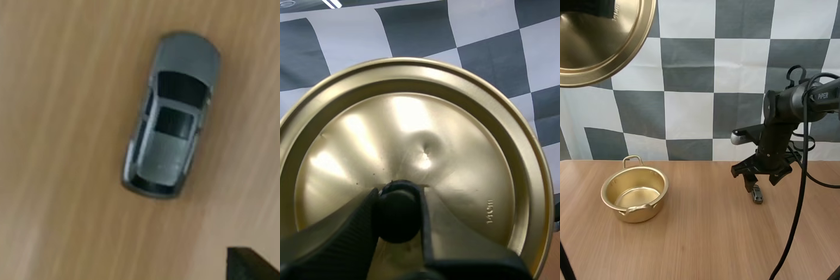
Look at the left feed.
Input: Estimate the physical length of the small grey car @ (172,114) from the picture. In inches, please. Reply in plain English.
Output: My estimate is 2.7 in.
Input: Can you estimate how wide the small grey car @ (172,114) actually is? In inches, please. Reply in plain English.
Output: Somewhere near 1.0 in.
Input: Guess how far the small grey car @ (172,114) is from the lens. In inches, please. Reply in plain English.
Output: Depth: 6.9 in.
